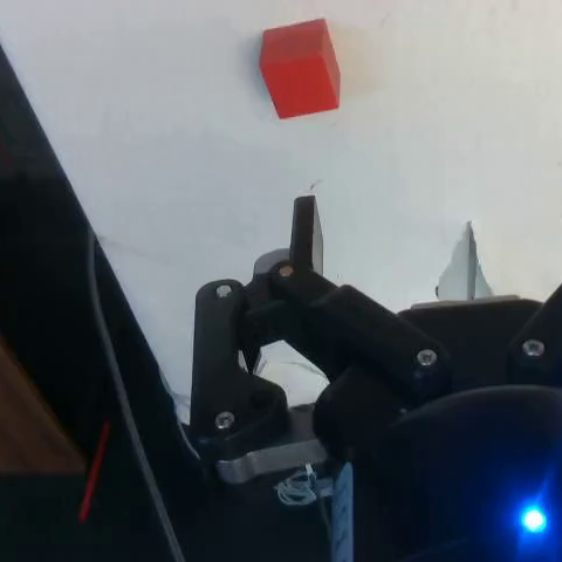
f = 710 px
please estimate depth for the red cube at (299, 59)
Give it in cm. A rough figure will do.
51 cm
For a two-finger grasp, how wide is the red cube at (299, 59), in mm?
56 mm
